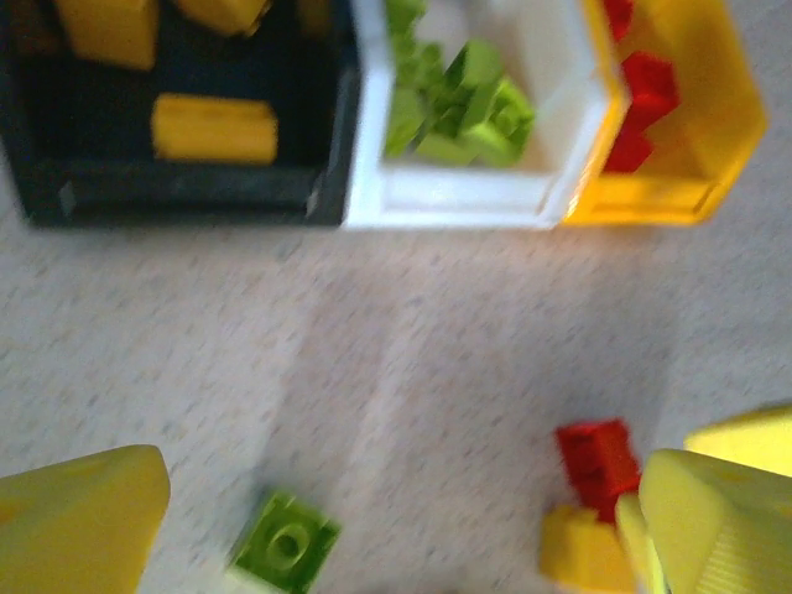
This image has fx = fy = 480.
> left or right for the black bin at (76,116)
left
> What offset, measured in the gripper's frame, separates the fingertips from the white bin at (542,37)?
7.1 cm right; 8.0 cm up; 21.6 cm forward
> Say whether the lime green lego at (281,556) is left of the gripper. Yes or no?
yes
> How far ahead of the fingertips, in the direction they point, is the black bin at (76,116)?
15.3 cm
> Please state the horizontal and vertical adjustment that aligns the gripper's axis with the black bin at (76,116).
14.5 cm left; 4.8 cm up
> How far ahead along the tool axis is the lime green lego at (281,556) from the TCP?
4.8 cm
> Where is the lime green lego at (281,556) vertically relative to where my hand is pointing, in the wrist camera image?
9.7 cm down
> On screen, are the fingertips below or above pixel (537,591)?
above
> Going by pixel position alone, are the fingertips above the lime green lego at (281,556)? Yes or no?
yes
